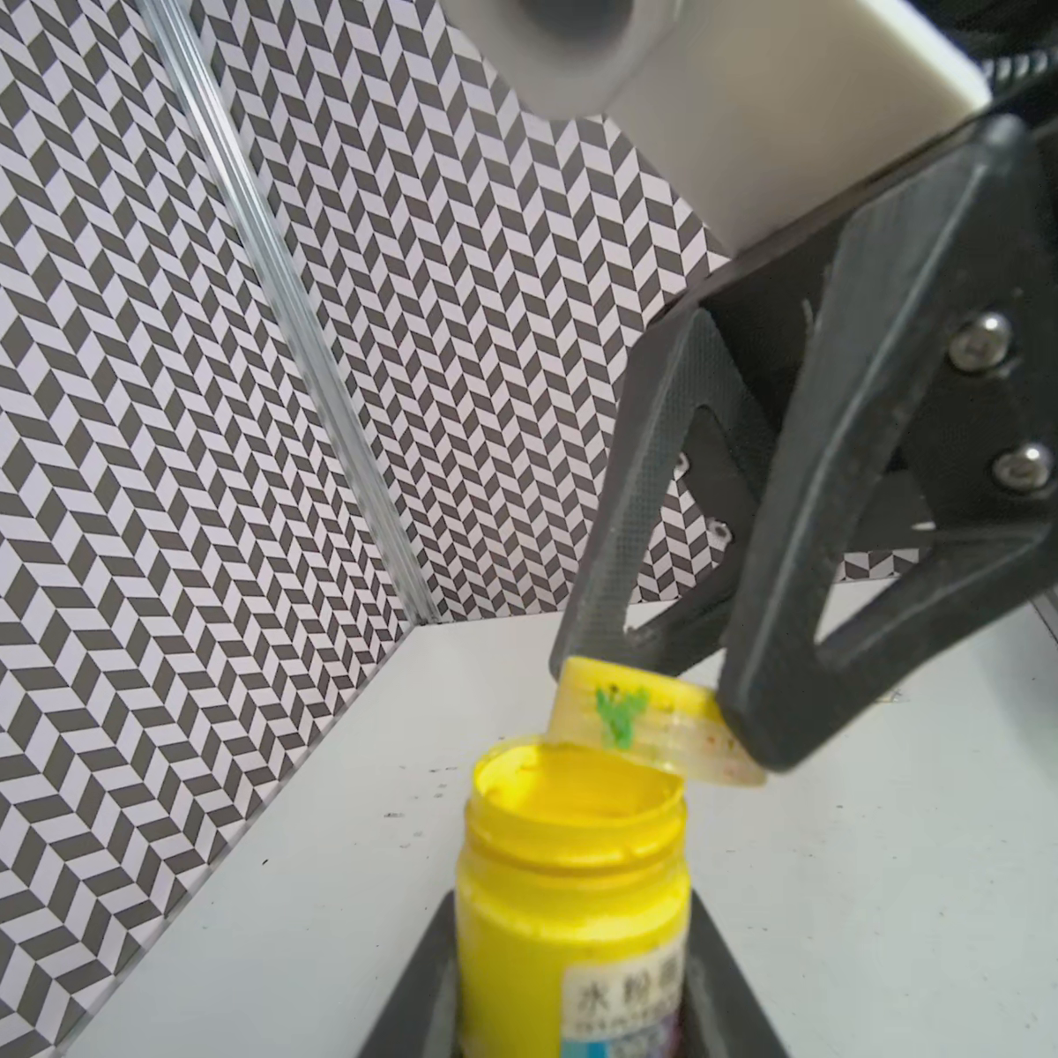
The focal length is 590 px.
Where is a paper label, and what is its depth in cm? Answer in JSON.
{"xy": [626, 1003], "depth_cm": 6.7}
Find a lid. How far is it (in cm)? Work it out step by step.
Pixel: (650, 724)
Edge pixels: (556, 692), (741, 745)
Size in pixels = sqrt((741 - 556)**2 + (745 - 692)**2) = 192 px
True size ~ 2.6 cm
Depth = focal length * true size / size in pixels = 590 * 2.6 / 192 = 8.0 cm
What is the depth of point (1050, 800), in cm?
35.9
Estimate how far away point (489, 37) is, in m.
0.103
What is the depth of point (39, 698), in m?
0.451
